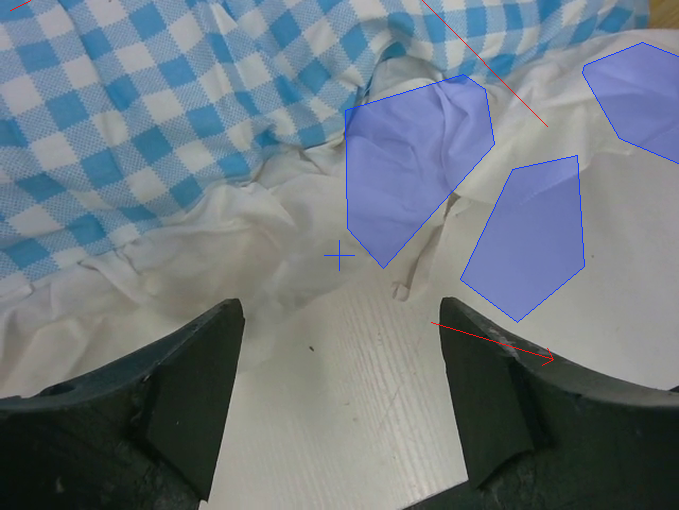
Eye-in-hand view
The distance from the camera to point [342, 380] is 25 centimeters.
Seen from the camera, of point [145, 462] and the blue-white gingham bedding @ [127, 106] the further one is the blue-white gingham bedding @ [127, 106].
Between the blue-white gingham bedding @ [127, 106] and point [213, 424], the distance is 10 centimeters.
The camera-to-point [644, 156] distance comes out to 32 centimeters.
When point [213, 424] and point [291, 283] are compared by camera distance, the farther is point [291, 283].
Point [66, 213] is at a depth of 13 centimeters.
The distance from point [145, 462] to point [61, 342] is 9 centimeters.
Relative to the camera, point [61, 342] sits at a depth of 14 centimeters.
